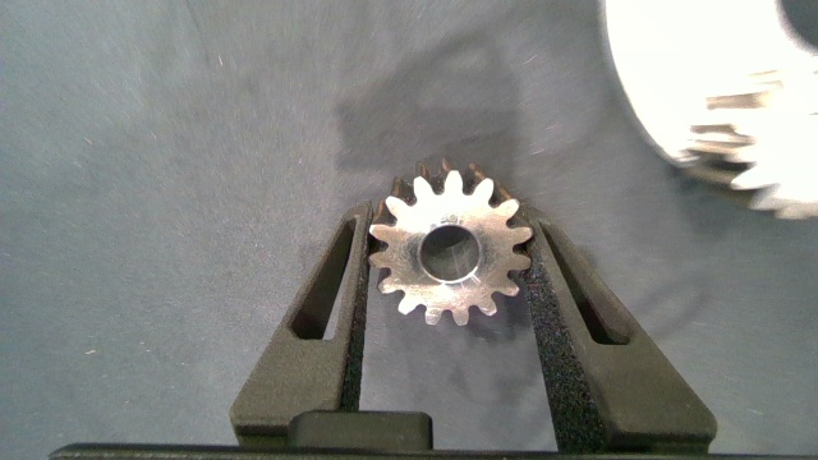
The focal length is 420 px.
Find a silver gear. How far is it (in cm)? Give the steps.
Location: (450, 257)
Opposite edges: (425, 304), (481, 172)
Span in pixels = √((481 − 425)² + (304 − 172)²) = 143 px
True span ≈ 3.8 cm
Distance = focal length × true span / span in pixels = 420 × 3.8 / 143 = 11.2 cm
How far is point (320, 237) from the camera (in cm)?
15.7
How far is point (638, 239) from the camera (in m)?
0.157
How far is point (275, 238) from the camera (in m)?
0.157
